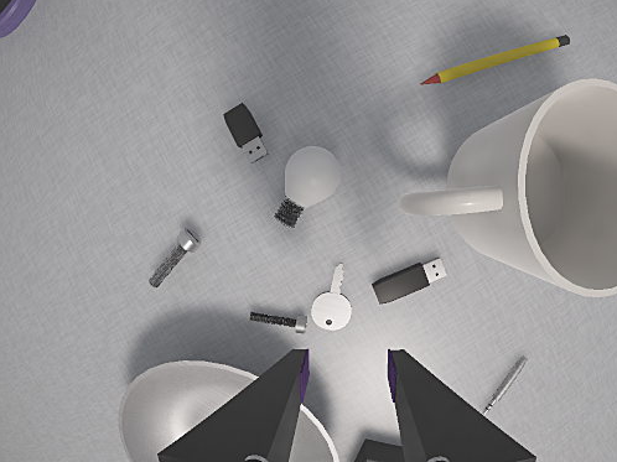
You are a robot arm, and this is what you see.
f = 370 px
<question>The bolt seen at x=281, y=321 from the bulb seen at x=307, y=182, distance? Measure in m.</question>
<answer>around 0.087 m</answer>
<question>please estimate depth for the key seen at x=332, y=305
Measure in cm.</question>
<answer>around 22.2 cm</answer>
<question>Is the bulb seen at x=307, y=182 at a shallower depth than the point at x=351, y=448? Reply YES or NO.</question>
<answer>YES</answer>
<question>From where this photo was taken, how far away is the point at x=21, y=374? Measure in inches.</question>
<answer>around 10.5 in</answer>
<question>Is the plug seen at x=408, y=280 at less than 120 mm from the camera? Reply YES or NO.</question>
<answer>NO</answer>
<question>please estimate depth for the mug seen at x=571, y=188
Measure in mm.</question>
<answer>around 191 mm</answer>
